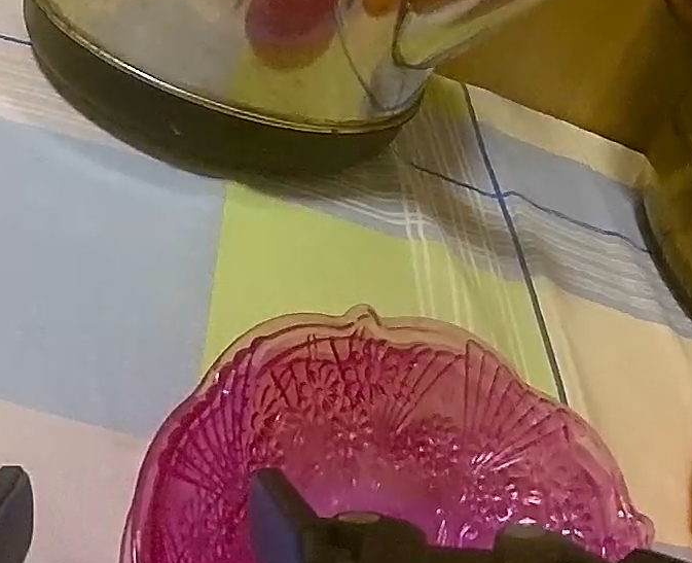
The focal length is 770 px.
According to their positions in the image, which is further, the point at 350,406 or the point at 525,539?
the point at 350,406

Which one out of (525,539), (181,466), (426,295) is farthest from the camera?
(426,295)

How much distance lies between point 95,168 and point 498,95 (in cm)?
33.7

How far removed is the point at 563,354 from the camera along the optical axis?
0.374m

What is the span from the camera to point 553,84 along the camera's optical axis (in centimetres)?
55.9

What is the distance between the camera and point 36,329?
252 mm

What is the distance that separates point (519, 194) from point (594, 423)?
0.551 feet

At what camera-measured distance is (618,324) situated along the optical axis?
41.4cm

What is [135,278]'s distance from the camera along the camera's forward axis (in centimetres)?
28.9

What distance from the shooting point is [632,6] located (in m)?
0.514

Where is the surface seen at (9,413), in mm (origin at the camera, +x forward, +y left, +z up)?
(225, 106, -42)

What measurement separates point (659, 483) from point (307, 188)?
0.225 metres

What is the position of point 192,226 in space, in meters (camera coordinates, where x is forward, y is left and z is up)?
(0.322, 0.065, 0.023)

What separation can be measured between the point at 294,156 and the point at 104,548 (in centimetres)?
20.8

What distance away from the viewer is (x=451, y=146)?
0.471m

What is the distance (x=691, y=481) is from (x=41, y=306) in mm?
315

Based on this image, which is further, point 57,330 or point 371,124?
point 371,124

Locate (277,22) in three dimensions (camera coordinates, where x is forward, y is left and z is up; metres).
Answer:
(0.308, 0.025, 0.108)

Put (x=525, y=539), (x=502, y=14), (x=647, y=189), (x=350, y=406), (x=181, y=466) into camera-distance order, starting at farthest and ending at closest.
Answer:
(x=647, y=189)
(x=502, y=14)
(x=350, y=406)
(x=181, y=466)
(x=525, y=539)

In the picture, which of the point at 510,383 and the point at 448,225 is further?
the point at 448,225

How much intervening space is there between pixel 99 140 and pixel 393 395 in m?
0.184

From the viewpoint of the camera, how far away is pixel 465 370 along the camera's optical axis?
263 millimetres

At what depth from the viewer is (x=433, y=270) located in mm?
375
